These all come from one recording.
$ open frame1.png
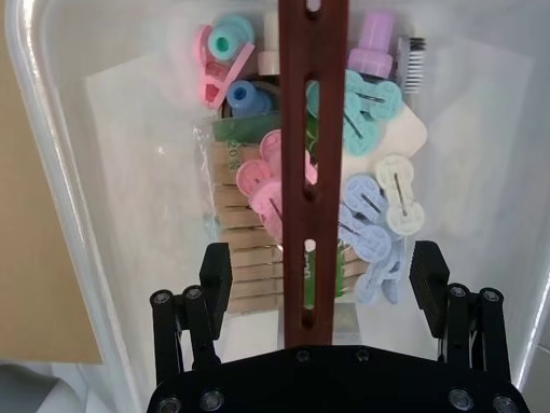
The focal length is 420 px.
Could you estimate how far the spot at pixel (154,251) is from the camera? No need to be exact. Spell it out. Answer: thirty-eight centimetres
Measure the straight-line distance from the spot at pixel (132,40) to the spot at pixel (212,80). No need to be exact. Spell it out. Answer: six centimetres
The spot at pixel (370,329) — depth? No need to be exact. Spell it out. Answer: thirty-seven centimetres
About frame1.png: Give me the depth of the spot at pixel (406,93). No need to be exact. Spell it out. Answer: twenty-nine centimetres
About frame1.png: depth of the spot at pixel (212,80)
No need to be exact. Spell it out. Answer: twenty-nine centimetres
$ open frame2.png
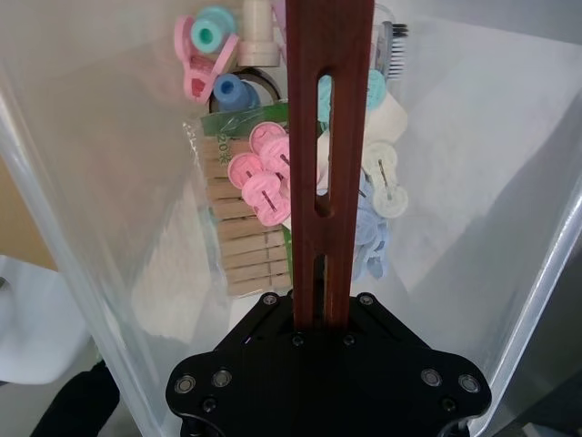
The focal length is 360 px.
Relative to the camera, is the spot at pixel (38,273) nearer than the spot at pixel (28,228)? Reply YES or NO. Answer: NO
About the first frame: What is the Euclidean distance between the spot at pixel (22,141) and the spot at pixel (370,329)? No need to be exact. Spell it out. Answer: thirty-four centimetres
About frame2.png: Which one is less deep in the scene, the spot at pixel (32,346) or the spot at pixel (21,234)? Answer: the spot at pixel (21,234)
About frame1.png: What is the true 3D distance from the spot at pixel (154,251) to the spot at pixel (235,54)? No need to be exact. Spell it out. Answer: nineteen centimetres
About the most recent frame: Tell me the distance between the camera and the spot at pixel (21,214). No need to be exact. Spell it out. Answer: thirty-eight centimetres
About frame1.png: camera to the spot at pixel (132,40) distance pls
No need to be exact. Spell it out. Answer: thirty centimetres
